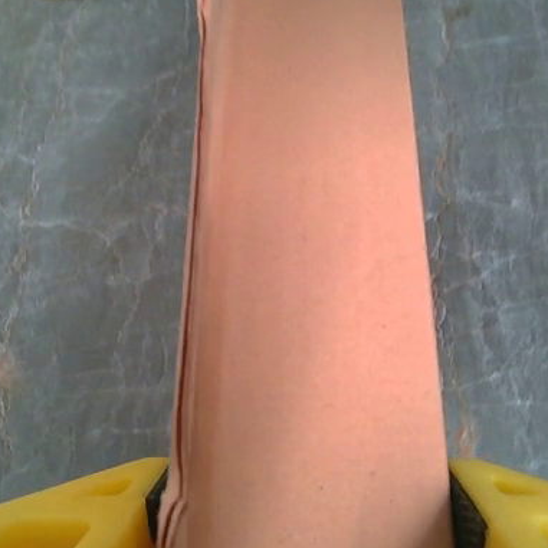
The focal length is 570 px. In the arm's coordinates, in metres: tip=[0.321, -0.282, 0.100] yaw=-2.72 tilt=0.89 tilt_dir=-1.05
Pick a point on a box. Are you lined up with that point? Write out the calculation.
Box: at (301, 288)
Spot straight below the gripper: (309, 484)
Offset right in the image ≈ 0.001 m
Offset up in the image ≈ 0.029 m
Image right, in the arm's axes = (cos(yaw), sin(yaw)) = (cos(-2.72), sin(-2.72)) = (-0.912, -0.409)
Image up, in the arm's axes = (-sin(yaw), cos(yaw)) = (0.409, -0.912)
Move = offset right · image right + offset up · image up = 0.001 · (-0.912, -0.409) + 0.029 · (0.409, -0.912) = (0.011, -0.027) m
New position = tip + move = (0.321, -0.282) + (0.011, -0.027) = (0.332, -0.309) m
Length of the move = √(0.011² + (-0.027)²) = 0.029 m
Lined up (within 0.02 m)? 0.029 ≥ 0.02, so no
